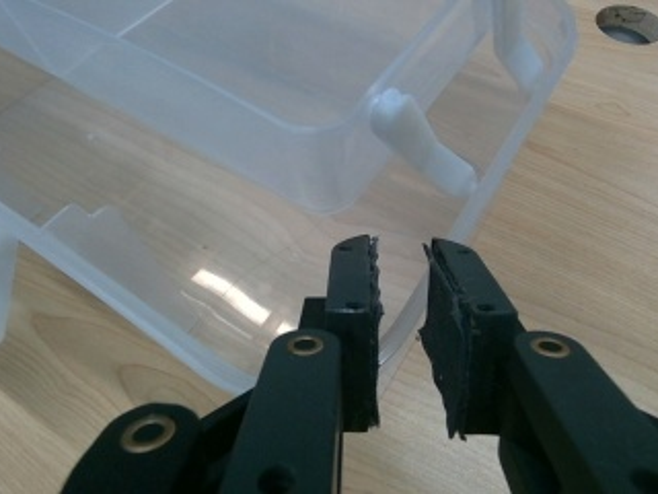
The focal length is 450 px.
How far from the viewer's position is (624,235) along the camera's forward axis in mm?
227

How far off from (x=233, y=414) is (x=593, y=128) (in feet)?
0.940

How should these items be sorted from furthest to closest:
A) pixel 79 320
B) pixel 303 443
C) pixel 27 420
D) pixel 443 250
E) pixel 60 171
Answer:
1. pixel 60 171
2. pixel 79 320
3. pixel 27 420
4. pixel 443 250
5. pixel 303 443

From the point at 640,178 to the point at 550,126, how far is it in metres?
0.060

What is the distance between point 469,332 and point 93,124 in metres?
0.301

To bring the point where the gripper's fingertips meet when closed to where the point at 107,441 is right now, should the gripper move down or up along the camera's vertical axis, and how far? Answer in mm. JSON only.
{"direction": "down", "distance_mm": 17}

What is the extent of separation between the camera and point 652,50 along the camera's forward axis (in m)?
0.301

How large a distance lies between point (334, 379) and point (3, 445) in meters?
0.205

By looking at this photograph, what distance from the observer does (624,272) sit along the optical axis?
8.52 inches

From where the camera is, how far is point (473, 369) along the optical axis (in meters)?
0.074

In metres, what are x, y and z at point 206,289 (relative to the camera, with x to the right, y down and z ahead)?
(-0.061, 0.021, 0.230)

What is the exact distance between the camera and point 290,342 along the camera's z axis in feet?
0.240

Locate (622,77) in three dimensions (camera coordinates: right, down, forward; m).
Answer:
(0.200, -0.116, 0.289)

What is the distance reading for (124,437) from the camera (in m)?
0.057

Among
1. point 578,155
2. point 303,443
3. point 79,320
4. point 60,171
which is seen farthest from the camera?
point 60,171

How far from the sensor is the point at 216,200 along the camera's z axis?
0.259 m

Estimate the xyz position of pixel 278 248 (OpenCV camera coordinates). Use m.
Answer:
(-0.026, 0.001, 0.239)

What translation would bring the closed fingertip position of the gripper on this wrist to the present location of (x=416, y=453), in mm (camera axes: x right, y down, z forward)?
(19, 79, 71)

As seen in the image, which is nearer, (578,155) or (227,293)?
(227,293)

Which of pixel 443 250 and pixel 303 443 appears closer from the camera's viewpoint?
pixel 303 443

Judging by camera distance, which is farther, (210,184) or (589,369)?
(210,184)

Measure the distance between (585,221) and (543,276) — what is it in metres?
0.045

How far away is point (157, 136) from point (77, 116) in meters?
0.062

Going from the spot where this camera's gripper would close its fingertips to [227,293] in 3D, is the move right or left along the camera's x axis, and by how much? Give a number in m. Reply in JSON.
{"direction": "left", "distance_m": 0.067}

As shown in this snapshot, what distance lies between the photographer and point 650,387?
0.613 feet

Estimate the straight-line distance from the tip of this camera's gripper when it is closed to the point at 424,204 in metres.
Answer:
0.143

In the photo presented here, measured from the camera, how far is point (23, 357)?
0.720ft
